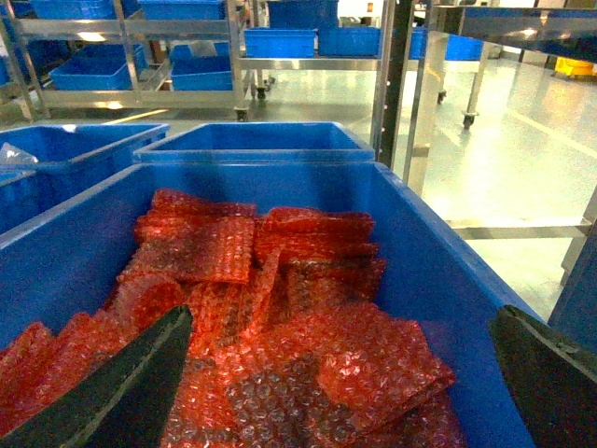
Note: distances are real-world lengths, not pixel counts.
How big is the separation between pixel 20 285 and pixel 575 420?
1.088ft

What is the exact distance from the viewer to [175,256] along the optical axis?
407mm

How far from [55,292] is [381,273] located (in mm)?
325

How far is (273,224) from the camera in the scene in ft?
1.456

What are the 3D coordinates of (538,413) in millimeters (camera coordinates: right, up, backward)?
(53, -40, -83)

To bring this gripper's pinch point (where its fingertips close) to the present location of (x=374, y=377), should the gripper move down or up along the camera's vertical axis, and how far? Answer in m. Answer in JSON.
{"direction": "down", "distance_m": 0.070}

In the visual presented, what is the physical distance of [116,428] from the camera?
0.218ft

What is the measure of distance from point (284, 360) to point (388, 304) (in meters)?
0.185

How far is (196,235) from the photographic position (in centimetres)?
43.7

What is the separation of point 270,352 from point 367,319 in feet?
0.254

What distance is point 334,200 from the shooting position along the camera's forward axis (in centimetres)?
53.9

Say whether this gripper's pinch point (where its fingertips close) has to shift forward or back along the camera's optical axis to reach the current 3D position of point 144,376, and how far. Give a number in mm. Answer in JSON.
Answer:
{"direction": "back", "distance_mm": 27}

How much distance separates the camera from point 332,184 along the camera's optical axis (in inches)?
20.91

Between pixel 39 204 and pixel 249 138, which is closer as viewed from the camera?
pixel 39 204

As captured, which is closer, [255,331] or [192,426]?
[192,426]

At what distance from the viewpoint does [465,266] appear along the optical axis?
0.238 m

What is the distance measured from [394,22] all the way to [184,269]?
1.960 feet

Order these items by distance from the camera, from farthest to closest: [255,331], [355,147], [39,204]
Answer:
[355,147] → [39,204] → [255,331]

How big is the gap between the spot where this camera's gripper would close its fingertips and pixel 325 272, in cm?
32.5

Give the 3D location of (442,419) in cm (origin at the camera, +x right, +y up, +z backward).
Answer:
(8.7, -11.7, -23.2)

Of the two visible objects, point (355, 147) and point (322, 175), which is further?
point (355, 147)

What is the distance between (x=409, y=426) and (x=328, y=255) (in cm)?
23.2

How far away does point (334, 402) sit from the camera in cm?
22.9

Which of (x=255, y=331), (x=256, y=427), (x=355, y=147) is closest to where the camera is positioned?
(x=256, y=427)

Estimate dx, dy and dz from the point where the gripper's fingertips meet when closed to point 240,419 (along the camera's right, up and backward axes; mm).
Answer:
(-47, -90, -124)

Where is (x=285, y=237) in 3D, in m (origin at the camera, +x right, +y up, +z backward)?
(-0.021, -0.006, -0.445)

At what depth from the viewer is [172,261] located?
399 millimetres
